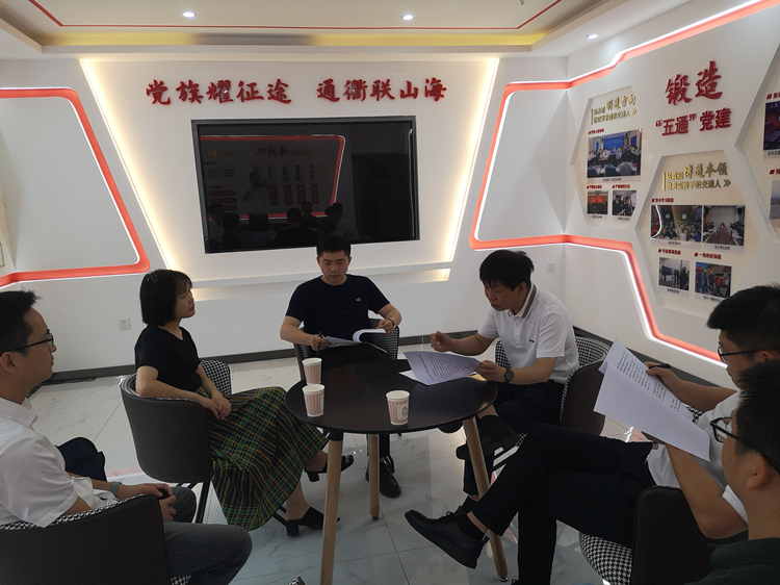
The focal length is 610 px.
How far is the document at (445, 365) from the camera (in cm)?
245.0
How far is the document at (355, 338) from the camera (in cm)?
295.3
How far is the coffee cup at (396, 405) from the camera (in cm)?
199.2
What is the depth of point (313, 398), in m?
2.064
